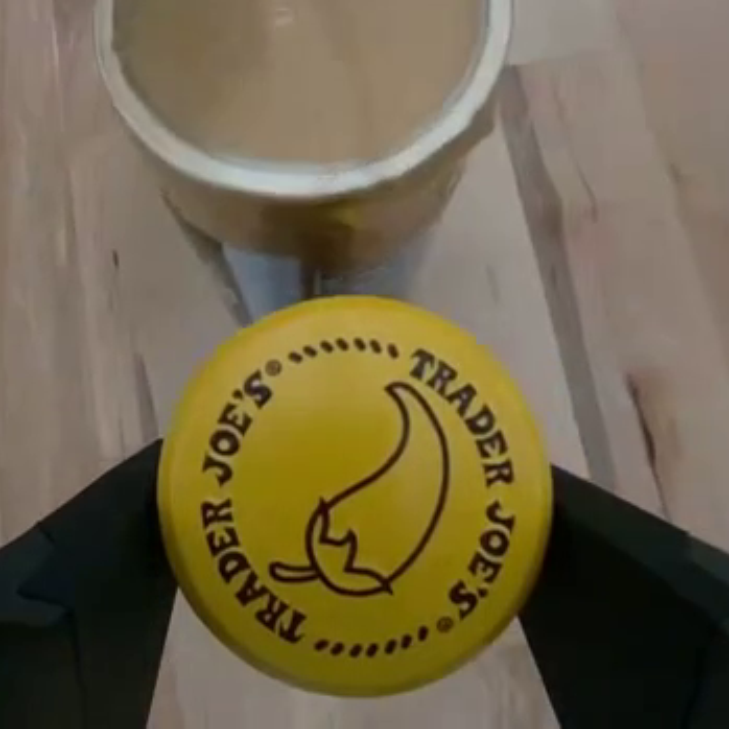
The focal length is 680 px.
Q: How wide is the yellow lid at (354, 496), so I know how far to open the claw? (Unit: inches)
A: 1.8 inches
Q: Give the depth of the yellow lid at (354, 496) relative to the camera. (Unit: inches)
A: 3.1 inches
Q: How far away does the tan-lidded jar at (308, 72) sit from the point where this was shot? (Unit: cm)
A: 9.4 centimetres
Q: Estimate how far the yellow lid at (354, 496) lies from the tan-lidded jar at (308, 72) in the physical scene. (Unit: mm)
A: 58 millimetres
